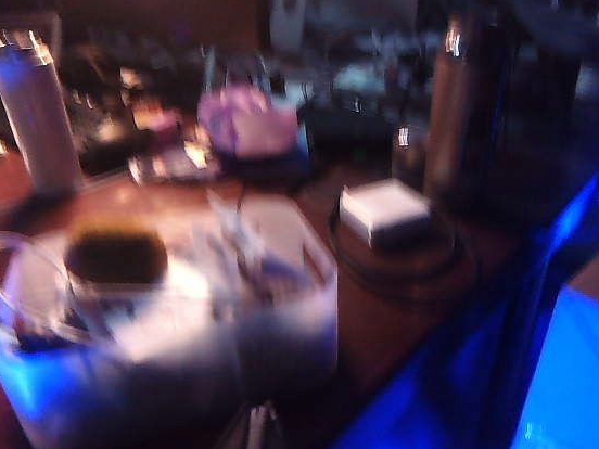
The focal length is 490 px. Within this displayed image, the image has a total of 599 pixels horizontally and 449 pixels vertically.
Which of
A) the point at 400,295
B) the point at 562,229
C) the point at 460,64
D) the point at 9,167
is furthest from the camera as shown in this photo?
the point at 9,167

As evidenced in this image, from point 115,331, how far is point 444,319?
26.6cm

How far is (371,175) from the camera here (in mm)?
691

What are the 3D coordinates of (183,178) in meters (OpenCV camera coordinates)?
(-0.164, -0.065, 0.700)

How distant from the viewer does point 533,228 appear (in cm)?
55.4

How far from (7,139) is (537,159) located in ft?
2.783

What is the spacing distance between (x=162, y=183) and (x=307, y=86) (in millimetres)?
445

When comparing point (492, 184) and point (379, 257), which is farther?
point (492, 184)

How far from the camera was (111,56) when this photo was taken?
106.2 cm

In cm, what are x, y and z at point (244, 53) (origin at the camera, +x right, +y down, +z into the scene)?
(-9.4, -29.4, 84.8)

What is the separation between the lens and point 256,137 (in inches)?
27.05

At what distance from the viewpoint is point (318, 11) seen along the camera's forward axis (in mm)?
1276

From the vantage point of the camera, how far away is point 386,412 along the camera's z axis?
384 millimetres

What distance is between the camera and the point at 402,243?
1.744ft

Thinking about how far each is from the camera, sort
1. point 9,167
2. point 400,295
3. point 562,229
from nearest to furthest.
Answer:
point 400,295, point 562,229, point 9,167

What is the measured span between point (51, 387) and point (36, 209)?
40.7cm

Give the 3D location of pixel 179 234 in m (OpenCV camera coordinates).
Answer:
(-0.104, 0.009, 0.431)

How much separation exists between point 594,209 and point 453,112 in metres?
0.309

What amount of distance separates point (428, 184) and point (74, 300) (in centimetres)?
41.8

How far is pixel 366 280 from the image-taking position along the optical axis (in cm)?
47.8

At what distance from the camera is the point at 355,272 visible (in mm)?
489

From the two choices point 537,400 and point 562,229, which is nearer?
point 537,400
